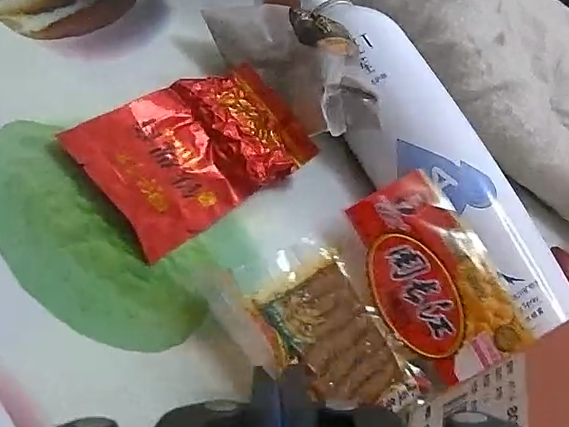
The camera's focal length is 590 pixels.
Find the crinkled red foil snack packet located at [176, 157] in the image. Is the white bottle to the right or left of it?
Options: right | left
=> right
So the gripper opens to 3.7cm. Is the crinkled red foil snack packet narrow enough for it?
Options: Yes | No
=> No
